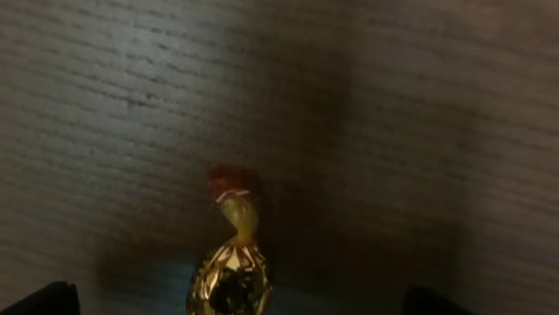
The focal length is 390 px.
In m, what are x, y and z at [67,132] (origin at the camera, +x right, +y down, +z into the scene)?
(-0.054, -0.006, 0.093)

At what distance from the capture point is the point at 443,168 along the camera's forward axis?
0.326 feet

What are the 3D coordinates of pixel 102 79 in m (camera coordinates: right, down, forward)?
(-0.043, -0.019, 0.091)

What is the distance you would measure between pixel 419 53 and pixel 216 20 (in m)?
0.05

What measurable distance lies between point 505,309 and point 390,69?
0.237 ft

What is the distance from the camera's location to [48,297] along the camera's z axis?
78 millimetres

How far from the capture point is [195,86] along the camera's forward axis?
92mm

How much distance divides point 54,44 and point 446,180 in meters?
0.10

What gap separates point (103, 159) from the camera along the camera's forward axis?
95 millimetres

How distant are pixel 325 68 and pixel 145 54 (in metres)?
0.04

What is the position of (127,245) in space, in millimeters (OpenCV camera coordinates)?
(-41, 24, 100)

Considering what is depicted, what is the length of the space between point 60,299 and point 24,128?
44 millimetres

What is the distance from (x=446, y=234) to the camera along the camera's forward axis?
0.10m

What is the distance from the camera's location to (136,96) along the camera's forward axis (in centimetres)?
9.2

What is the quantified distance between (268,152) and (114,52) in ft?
0.15

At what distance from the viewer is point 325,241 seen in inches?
4.01

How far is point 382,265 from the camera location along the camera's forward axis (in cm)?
10.4

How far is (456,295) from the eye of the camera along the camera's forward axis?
107 millimetres
